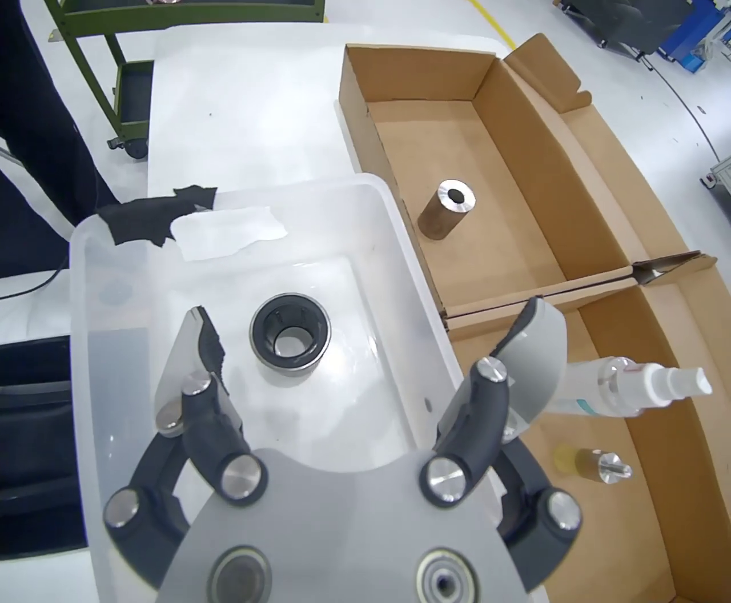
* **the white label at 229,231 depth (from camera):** 0.195 m
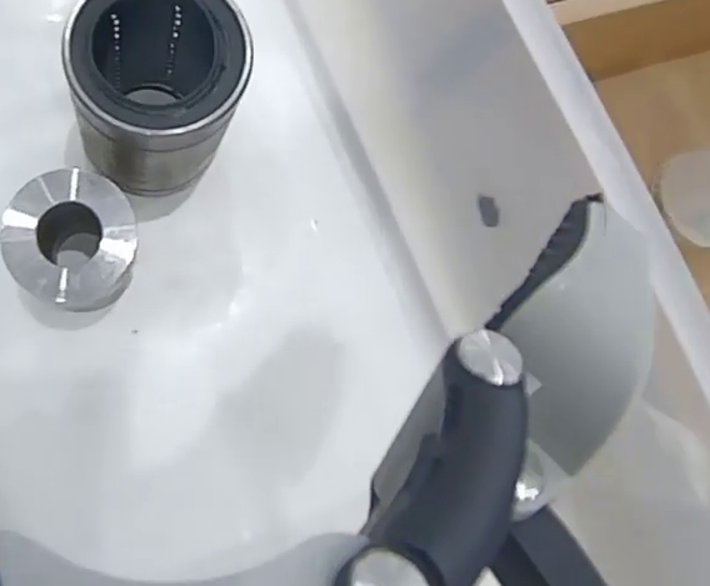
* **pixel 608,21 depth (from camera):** 0.200 m
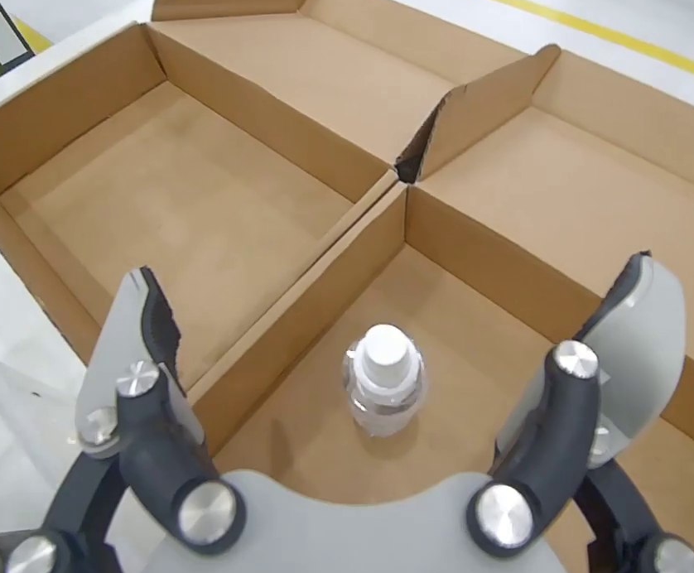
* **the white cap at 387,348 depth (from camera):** 0.135 m
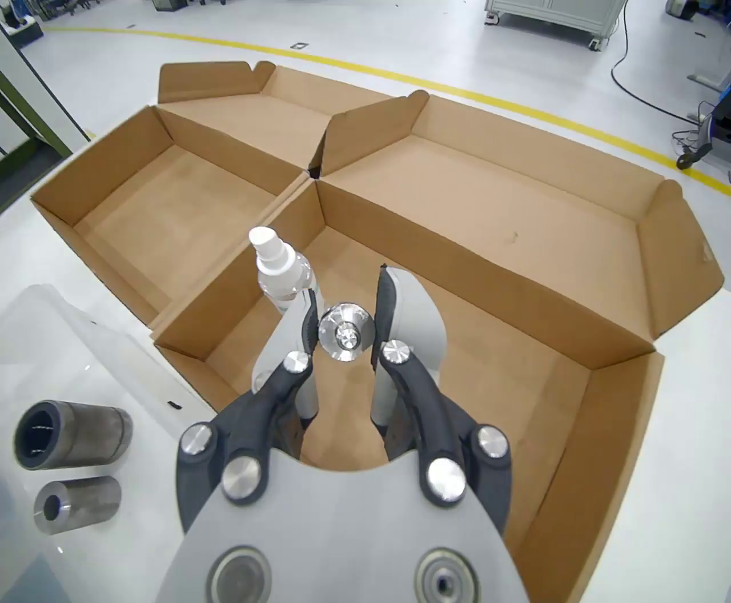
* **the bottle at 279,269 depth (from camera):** 0.174 m
